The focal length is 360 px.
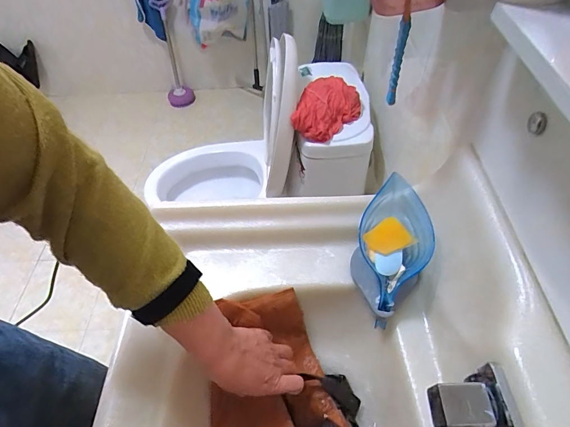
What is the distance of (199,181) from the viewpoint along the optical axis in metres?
1.411

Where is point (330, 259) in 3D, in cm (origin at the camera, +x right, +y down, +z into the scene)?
(6.6, 6.8, 53.3)

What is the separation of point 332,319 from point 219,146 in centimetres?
97.5

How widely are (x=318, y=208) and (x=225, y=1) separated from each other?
1.523m

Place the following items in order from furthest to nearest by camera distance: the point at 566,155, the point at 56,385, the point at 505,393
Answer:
the point at 56,385 > the point at 566,155 > the point at 505,393

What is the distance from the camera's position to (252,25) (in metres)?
1.789

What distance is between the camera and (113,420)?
371 millimetres

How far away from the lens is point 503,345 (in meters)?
0.328

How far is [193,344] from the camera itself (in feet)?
1.208

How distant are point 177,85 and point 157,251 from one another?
2039 mm

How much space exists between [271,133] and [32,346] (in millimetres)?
679

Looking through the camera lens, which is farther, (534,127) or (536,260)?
(536,260)

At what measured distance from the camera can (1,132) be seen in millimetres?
239

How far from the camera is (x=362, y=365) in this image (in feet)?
1.692

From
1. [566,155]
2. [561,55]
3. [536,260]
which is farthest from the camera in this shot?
[536,260]

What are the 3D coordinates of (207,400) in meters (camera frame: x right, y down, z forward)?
(-0.101, 0.242, 0.469)

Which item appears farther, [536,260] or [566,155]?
[536,260]

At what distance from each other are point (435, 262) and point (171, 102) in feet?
6.684

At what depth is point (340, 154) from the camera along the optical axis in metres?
0.881

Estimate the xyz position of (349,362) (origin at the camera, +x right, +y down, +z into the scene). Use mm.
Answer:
(94, 215, 524)

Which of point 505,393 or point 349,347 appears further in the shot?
point 349,347

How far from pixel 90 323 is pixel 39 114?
1.383 metres

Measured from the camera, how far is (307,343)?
0.543m
